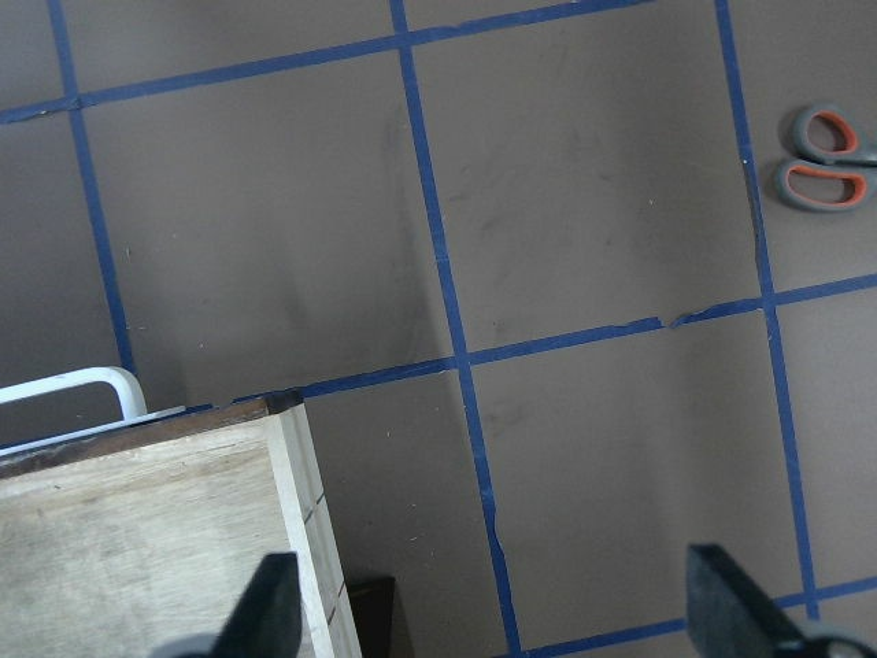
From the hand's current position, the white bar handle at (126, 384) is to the left.
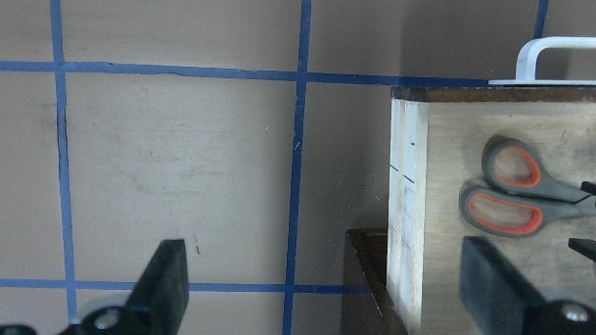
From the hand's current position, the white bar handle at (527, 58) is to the right.
